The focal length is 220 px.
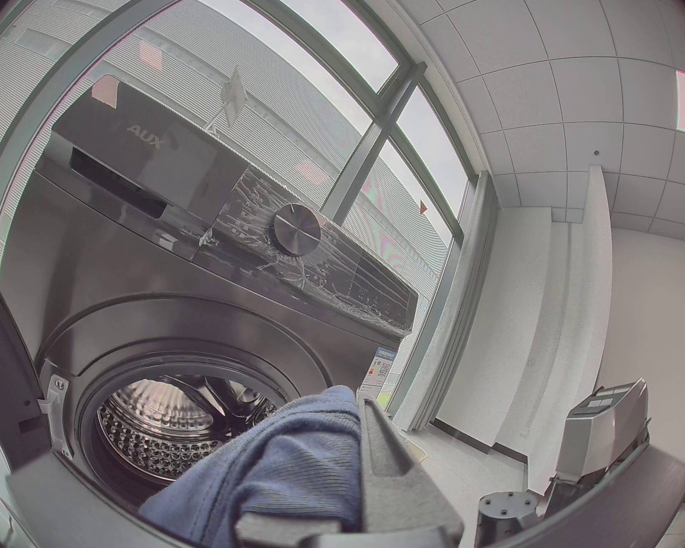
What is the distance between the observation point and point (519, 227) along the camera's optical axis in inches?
81.18

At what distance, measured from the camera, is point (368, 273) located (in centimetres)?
33.8

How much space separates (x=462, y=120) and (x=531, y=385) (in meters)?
2.634

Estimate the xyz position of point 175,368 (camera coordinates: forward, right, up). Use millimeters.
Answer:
(185, -183, -101)

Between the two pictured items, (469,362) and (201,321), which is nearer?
(201,321)

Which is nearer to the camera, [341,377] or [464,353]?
[341,377]

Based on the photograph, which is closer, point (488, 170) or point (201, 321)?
point (201, 321)

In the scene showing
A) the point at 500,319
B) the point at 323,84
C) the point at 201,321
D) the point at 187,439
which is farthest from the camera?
the point at 500,319

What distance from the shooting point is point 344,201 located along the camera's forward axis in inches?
43.28

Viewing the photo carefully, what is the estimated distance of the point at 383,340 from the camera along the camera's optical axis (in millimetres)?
376

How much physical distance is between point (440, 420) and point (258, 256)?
256.0cm

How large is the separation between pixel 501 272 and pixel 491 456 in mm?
1926

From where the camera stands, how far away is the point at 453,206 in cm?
199.5

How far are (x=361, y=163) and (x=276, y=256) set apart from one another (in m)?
1.109

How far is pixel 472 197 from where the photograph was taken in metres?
2.062

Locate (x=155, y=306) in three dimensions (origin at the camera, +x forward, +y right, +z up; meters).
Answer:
(0.175, -0.190, -0.032)

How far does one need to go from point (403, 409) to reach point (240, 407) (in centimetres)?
167.8

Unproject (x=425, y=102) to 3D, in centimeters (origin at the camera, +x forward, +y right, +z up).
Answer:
(149.3, 71.5, 149.5)

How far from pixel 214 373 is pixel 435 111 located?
228.6 cm

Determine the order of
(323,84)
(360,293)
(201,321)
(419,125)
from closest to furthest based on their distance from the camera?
1. (201,321)
2. (360,293)
3. (323,84)
4. (419,125)

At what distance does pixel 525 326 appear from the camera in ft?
5.610

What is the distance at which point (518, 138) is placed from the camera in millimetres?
1377

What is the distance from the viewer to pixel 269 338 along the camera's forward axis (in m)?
0.256
